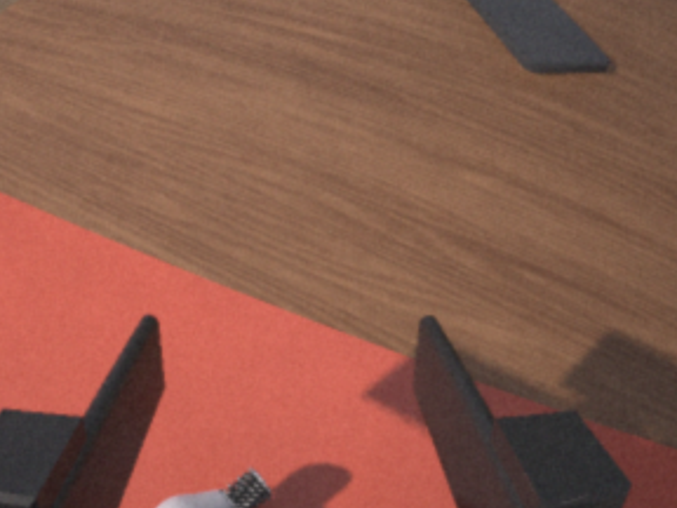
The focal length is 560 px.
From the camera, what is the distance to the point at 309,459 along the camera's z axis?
16.7cm

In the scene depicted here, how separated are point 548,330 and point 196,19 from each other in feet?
0.85

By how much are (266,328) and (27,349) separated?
3.50 inches

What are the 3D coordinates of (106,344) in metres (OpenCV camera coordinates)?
(-0.081, 0.033, 0.183)

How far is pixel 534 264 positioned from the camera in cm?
22.1

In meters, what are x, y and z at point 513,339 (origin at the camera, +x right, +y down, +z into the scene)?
(0.066, 0.032, 0.199)

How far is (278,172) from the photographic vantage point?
0.780 feet

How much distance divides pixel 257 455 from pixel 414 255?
98mm

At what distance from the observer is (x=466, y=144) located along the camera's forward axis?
0.26m

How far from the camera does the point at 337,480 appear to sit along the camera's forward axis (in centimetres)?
16.4

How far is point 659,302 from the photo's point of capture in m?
0.21

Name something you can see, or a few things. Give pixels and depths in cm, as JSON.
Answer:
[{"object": "phone", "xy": [525, 17], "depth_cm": 32.8}]

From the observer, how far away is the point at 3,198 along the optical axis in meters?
0.22

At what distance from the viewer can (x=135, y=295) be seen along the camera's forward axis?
195mm
